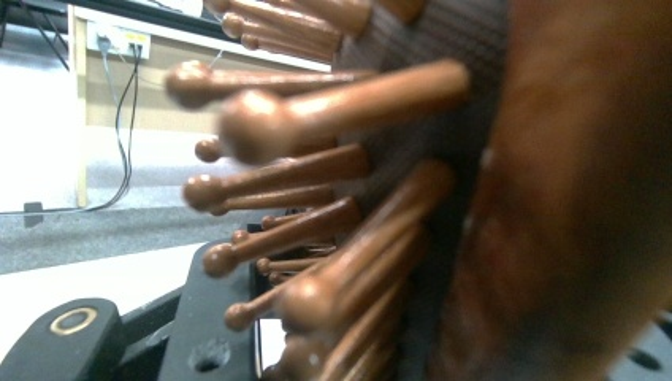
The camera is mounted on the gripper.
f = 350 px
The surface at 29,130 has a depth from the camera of 170.2 cm.
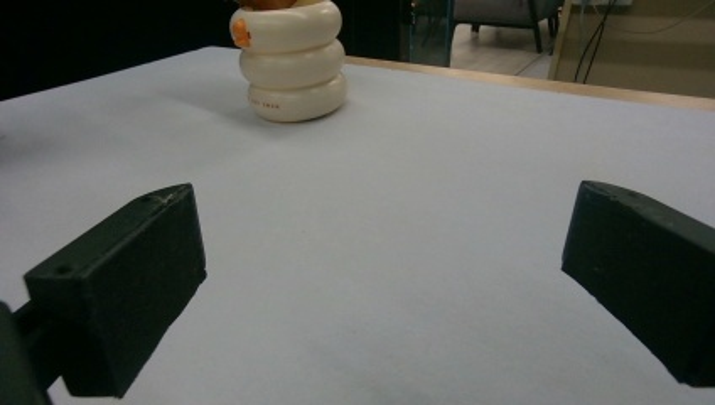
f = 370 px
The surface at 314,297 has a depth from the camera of 18.3 cm.
